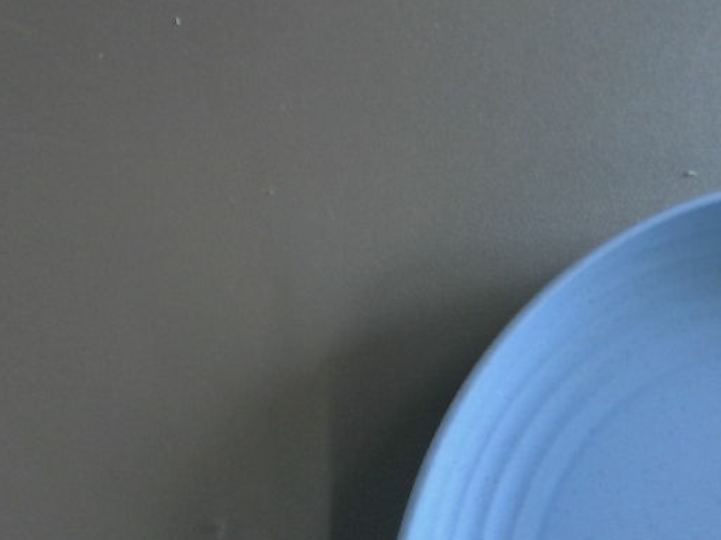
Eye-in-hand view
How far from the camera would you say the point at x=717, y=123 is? 0.199 m
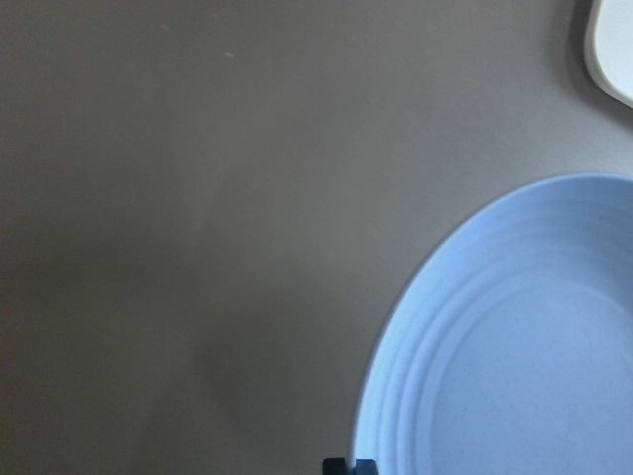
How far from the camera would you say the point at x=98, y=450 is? 0.213 m
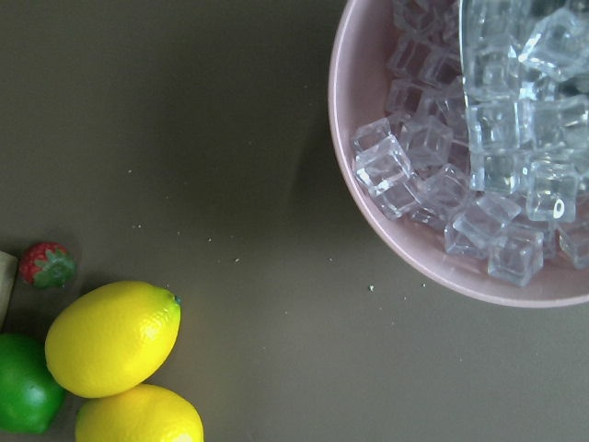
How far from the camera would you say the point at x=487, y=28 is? 0.203 m
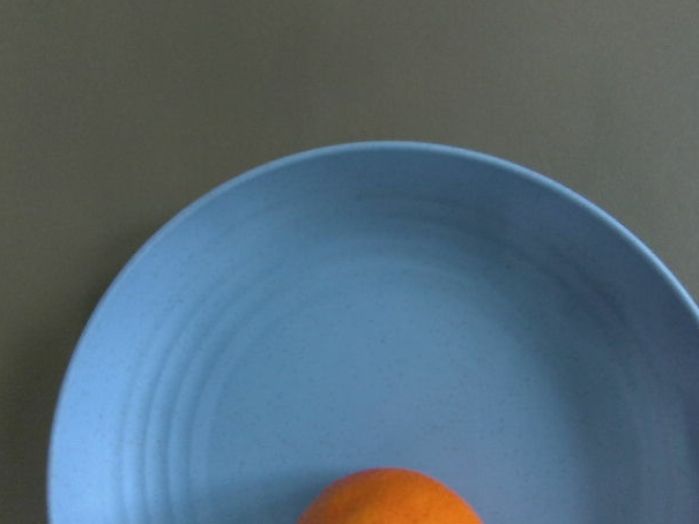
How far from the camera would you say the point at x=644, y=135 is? 0.192 m
